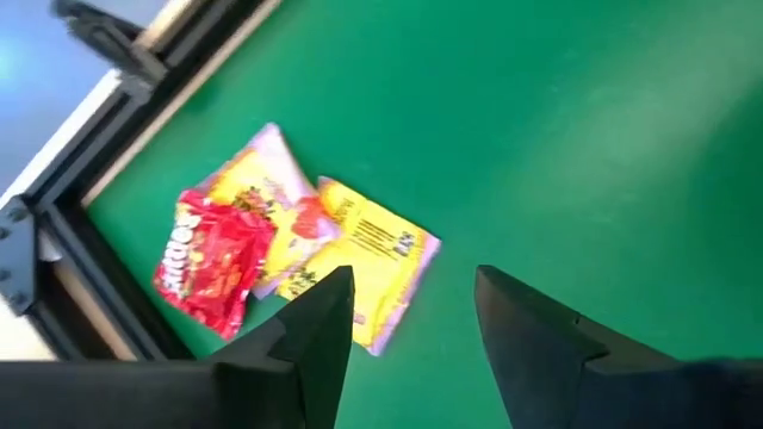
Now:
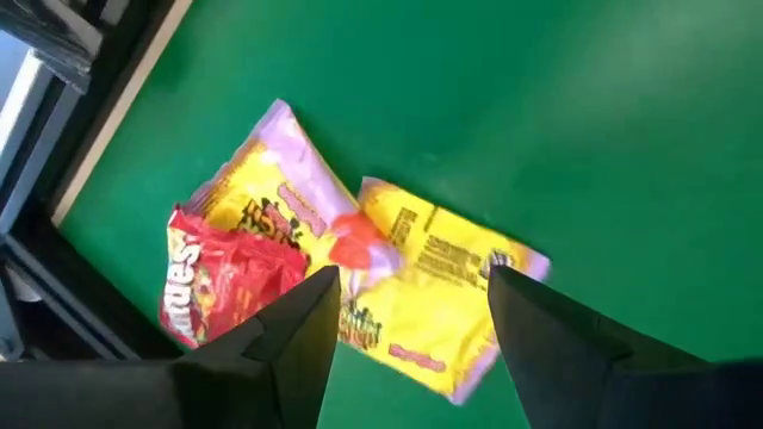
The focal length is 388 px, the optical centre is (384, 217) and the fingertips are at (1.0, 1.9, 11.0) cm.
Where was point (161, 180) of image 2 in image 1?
[176, 174]
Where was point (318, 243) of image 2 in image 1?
[285, 219]
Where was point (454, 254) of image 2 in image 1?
[377, 233]
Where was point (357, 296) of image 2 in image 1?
[307, 260]
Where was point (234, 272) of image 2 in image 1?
[221, 237]
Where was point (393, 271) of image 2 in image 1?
[334, 241]
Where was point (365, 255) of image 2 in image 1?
[316, 229]
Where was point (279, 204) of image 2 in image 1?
[261, 190]
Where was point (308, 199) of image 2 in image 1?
[281, 188]
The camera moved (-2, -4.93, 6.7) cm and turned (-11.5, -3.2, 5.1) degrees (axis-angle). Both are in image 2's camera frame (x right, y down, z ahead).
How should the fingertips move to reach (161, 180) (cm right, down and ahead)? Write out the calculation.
Same point in image 1: (176, 174)
Lens distortion: small
Corrected for the turn = (176, 174) rotated by (11.5, 3.2, -5.1) degrees = (189, 113)
Parallax in y = 113 − 180 = -67 px
Pixels from centre = 113 − 217 = -104 px
Depth = (focal length × move down − pixels from centre × move ahead) ÷ parallax = (388 × (-4.93) − (-104) × 6.7) ÷ (-67) = (-1912.84 − (-696.8)) ÷ (-67) = -1216.04 ÷ (-67) = 18.1 cm
Right of the camera = (x − centre x) × depth ÷ focal length = (161 − 384) × 18.1 ÷ 388 = -10.4 cm
Down from the camera = (y − centre y) × depth ÷ focal length = (180 − 217) × 18.1 ÷ 388 = -1.7 cm
From the fingertips = (right, down, depth) − fingertips = (-10.4, -1.7, 18.1) − (1.0, 1.9, 11.0) = (-11.4, -3.6, 7.1) cm
Would the fingertips close on that exact spot? no
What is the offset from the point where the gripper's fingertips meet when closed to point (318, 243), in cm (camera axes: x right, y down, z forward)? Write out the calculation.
Same point in image 1: (285, 219)
Lens distortion: small
Corrected for the turn = (285, 219) rotated by (11.5, 3.2, -5.1) degrees = (303, 149)
Parallax in y = 149 − 243 = -94 px
Pixels from centre = 149 − 217 = -68 px
Depth = (focal length × move down − pixels from centre × move ahead) ÷ parallax = (388 × (-4.93) − (-68) × 6.7) ÷ (-94) = (-1912.84 − (-455.6)) ÷ (-94) = -1457.24 ÷ (-94) = 15.5 cm
Right of the camera = (x − centre x) × depth ÷ focal length = (318 − 384) × 15.5 ÷ 388 = -2.6 cm
Down from the camera = (y − centre y) × depth ÷ focal length = (243 − 217) × 15.5 ÷ 388 = 1.0 cm
From the fingertips = (right, down, depth) − fingertips = (-2.6, 1.0, 15.5) − (1.0, 1.9, 11.0) = (-3.6, -0.9, 4.5) cm
Would the fingertips close on that exact spot? no
